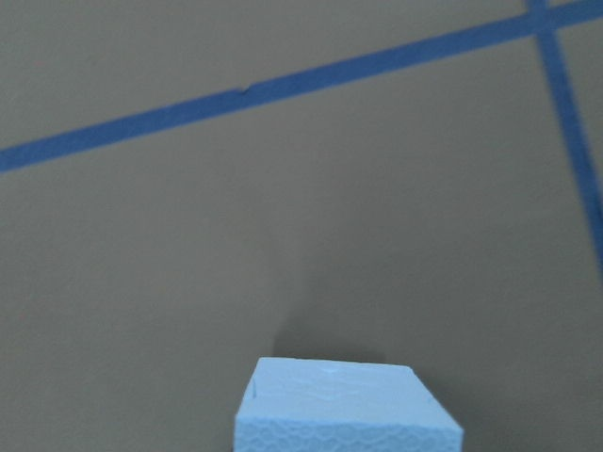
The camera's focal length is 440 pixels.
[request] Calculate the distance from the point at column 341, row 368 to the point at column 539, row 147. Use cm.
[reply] approx. 13.1 centimetres
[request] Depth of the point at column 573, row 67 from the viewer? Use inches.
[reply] approx. 7.7 inches
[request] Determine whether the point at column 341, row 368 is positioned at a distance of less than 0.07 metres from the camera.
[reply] no
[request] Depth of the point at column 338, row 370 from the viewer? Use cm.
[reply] approx. 16.0 centimetres
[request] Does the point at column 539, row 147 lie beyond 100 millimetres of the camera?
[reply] yes
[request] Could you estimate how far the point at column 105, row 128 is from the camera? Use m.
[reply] approx. 0.195 metres
